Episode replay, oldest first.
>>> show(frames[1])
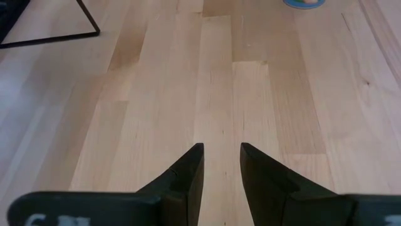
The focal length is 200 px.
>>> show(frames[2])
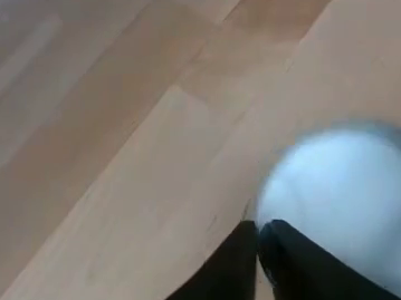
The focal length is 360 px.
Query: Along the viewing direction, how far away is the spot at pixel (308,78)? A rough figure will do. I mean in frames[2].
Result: ~22 cm
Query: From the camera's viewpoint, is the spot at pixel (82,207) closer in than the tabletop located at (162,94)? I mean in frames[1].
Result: yes
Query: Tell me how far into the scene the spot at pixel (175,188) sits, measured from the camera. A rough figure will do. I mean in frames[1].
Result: ~6 cm
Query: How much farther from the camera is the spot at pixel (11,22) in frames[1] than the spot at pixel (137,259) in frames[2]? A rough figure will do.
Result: 21 cm
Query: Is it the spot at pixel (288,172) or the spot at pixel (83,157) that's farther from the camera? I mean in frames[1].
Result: the spot at pixel (83,157)
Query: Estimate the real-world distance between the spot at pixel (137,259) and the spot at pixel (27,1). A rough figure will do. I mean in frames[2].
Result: ~18 cm
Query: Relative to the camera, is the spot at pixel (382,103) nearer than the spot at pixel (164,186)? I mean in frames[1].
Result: no
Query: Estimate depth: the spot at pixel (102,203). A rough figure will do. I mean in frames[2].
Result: ~21 cm
